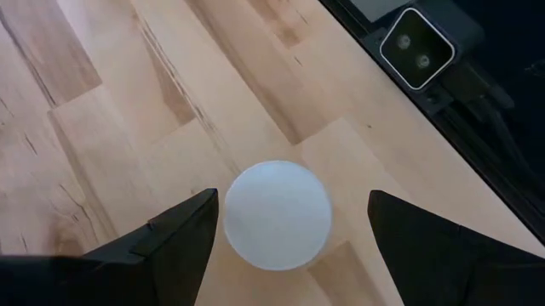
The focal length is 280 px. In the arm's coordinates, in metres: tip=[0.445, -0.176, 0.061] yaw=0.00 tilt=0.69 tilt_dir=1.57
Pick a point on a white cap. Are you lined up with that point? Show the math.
White cap: at (278, 215)
Where the gripper would land, going straight down: (299, 203)
Gap right in the picture ≈ -0.008 m
Gap up in the picture ≈ -0.004 m
Picture right, in the arm's axes = (cos(yaw), sin(yaw)) = (cos(0.00), sin(0.00)) = (1.000, 0.000)
Picture up, in the arm's axes = (-sin(yaw), cos(yaw)) = (0.000, 1.000)
Move = gap right * picture right + gap up * picture up = -0.008 * (1.000, 0.000) + (-0.004) * (0.000, 1.000) = (-0.008, -0.004) m
New position = tip + move = (0.445, -0.176) + (-0.008, -0.004) = (0.437, -0.180) m
Distance to move = sqrt((-0.008)^2 + (-0.004)^2) = 0.009 m
Lined up (within 0.02 m)? 0.009 < 0.02, so yes
